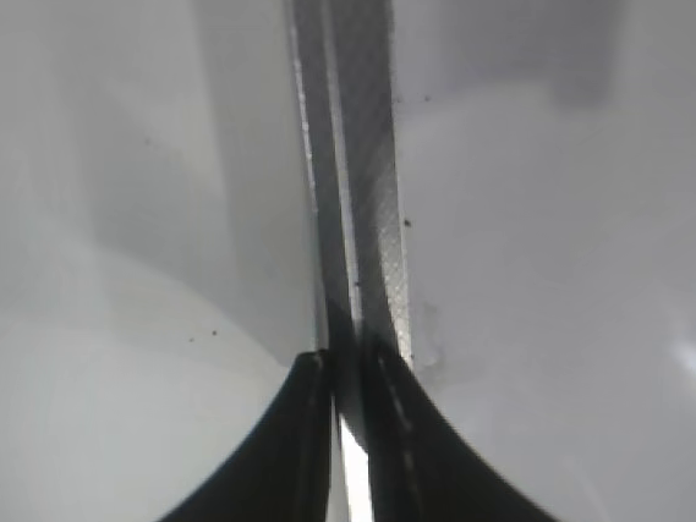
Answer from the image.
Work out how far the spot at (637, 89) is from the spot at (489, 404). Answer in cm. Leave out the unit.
8.5
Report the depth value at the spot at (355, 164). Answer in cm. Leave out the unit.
12.4
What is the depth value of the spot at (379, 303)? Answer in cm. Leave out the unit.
13.2
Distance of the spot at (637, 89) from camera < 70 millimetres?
no
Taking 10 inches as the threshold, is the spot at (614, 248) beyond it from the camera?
no
